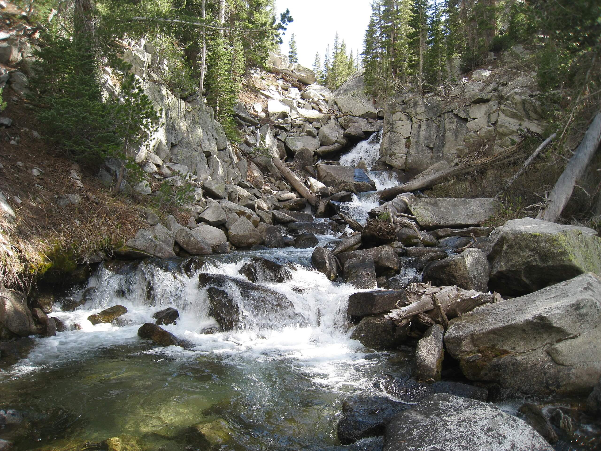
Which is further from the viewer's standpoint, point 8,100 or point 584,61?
point 8,100

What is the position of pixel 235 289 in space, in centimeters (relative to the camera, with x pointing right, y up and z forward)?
(-137, -135, 770)

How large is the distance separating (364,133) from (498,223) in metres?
13.8

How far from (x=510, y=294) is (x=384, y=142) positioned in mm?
14623

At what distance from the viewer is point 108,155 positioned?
9.23m

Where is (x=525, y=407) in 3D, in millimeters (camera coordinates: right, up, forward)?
(2504, -2030, 4082)

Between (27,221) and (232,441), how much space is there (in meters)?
6.40

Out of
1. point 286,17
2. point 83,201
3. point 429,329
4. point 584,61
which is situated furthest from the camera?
point 286,17

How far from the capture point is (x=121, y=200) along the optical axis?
969 cm

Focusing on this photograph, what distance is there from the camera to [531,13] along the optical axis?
6680 mm

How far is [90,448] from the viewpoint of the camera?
3.57m

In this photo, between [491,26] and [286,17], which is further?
[491,26]

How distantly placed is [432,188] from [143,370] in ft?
45.3

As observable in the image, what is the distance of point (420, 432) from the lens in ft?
11.2

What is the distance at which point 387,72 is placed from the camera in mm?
27672

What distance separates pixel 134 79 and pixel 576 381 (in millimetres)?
12269

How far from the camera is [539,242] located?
639cm

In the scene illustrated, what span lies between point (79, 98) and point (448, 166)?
14159mm

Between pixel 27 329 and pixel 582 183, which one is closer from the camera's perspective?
pixel 27 329

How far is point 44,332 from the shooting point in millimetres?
6629

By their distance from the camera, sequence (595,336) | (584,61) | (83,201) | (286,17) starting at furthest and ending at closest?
1. (286,17)
2. (83,201)
3. (584,61)
4. (595,336)

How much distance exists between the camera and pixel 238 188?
14.8 m

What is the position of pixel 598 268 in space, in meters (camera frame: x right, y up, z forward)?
(5.28, -0.77, 6.48)
